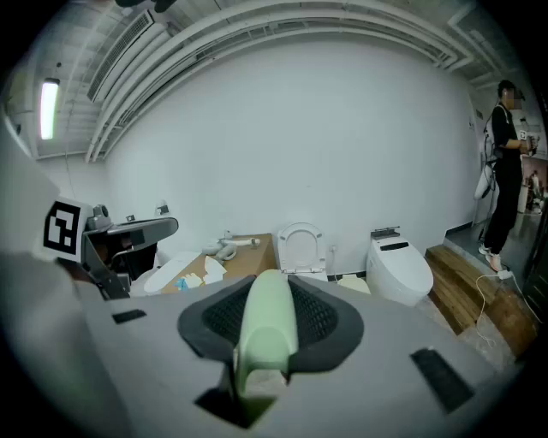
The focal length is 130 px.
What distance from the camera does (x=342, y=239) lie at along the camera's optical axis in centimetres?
113.2

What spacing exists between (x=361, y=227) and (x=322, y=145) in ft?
2.67

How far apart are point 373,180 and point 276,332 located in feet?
4.21

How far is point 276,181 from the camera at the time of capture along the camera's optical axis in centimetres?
108.0

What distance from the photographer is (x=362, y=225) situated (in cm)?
106.2

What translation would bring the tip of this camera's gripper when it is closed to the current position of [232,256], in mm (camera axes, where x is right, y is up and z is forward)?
(-309, -261, 827)

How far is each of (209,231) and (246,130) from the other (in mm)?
1077

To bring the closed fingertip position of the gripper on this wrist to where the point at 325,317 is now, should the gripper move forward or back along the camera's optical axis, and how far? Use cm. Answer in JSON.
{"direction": "back", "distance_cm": 4.8}

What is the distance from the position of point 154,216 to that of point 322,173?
203.0cm

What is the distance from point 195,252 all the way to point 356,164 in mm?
1910

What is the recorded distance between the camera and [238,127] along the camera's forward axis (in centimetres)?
99.1

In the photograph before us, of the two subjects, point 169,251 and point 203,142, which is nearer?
point 203,142

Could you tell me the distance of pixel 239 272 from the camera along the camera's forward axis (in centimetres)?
76.5

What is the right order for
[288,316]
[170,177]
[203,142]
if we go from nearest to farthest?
[288,316] < [203,142] < [170,177]

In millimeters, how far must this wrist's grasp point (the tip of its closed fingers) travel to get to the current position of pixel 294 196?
1025

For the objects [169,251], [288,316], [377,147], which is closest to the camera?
[288,316]

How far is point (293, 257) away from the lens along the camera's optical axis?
0.99 m

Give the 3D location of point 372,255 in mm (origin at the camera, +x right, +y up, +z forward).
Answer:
(857, -351, 935)

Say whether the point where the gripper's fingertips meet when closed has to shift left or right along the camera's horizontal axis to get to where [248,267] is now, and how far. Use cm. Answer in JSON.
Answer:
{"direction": "left", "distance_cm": 15.8}

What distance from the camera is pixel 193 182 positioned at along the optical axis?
1203 mm

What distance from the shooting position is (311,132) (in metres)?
0.92

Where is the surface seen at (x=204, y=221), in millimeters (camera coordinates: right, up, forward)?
(-755, -67, 1301)

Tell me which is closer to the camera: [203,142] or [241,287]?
[241,287]

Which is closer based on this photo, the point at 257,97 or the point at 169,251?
the point at 257,97

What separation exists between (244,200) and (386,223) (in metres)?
1.38

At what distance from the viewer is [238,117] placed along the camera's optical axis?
962 mm

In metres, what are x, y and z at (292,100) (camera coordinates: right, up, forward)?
(0.153, 0.950, 0.859)
